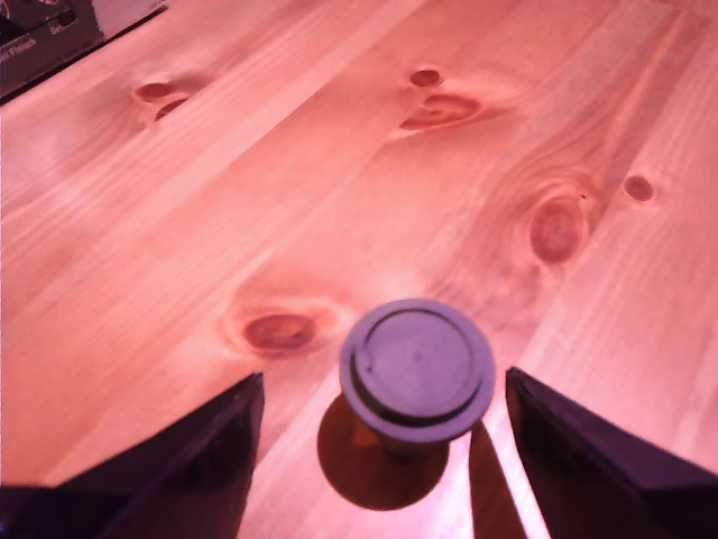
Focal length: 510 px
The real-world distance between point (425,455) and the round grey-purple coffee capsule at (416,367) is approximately 4.2 centimetres.
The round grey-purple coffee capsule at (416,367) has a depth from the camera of 11.4 centimetres.
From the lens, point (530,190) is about 20.1 centimetres away.
